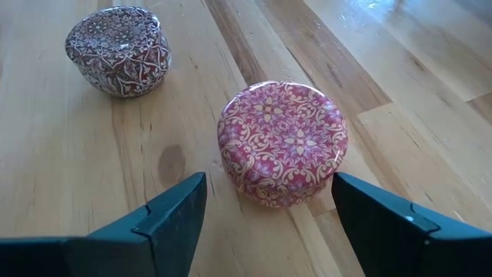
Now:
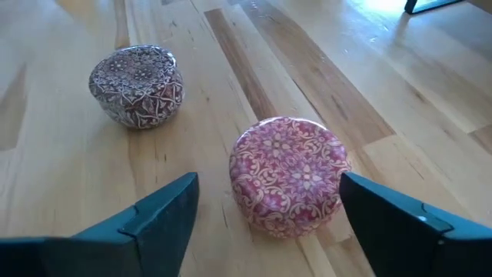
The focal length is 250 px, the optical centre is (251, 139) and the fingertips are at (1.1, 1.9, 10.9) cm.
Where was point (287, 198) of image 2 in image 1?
[279, 164]
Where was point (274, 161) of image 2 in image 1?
[266, 126]
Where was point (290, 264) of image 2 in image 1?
[280, 233]
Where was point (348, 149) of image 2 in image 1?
[343, 115]
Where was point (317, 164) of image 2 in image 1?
[311, 128]
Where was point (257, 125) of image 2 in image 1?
[247, 89]
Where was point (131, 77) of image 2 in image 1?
[111, 39]
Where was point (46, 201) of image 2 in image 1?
[29, 172]
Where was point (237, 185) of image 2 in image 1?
[226, 152]
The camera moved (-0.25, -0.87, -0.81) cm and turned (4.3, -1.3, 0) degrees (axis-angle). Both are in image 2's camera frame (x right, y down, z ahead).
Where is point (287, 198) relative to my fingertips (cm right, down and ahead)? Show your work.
In image 1: (279, 164)
Lens distortion: small
Without the rotation = (279, 164) rotated by (-4.3, 1.3, 0) degrees = (285, 183)
Parallax in y = 183 - 198 = -15 px
Pixels from centre = 183 - 139 = 44 px
Depth = (focal length × move down - pixels from centre × move ahead) / parallax = (250 × (-0.87) - 44 × (-0.81)) / (-15) = (-217.5 - (-35.64)) / (-15) = -181.86 / (-15) = 12.1 cm
Right of the camera = (x - centre x) × depth / focal length = (287 - 251) × 12.1 / 250 = 1.7 cm
Down from the camera = (y - centre y) × depth / focal length = (198 - 139) × 12.1 / 250 = 2.9 cm
Offset = (right, down, depth) - fingertips = (1.7, 2.9, 12.1) - (1.1, 1.9, 10.9) = (0.6, 1.0, 1.2) cm
Would the fingertips close on that exact spot? maybe
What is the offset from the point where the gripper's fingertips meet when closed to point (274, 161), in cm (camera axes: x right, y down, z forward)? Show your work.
In image 1: (266, 126)
Lens distortion: small
Without the rotation = (266, 126) rotated by (-4.3, 1.3, 0) degrees = (272, 145)
Parallax in y = 145 - 161 = -16 px
Pixels from centre = 145 - 139 = 6 px
Depth = (focal length × move down - pixels from centre × move ahead) / parallax = (250 × (-0.87) - 6 × (-0.81)) / (-16) = (-217.5 - (-4.86)) / (-16) = -212.64 / (-16) = 13.3 cm
Right of the camera = (x - centre x) × depth / focal length = (274 - 251) × 13.3 / 250 = 1.2 cm
Down from the camera = (y - centre y) × depth / focal length = (161 - 139) × 13.3 / 250 = 1.2 cm
Offset = (right, down, depth) - fingertips = (1.2, 1.2, 13.3) - (1.1, 1.9, 10.9) = (0.1, -0.7, 2.4) cm
Would the fingertips close on that exact spot? no
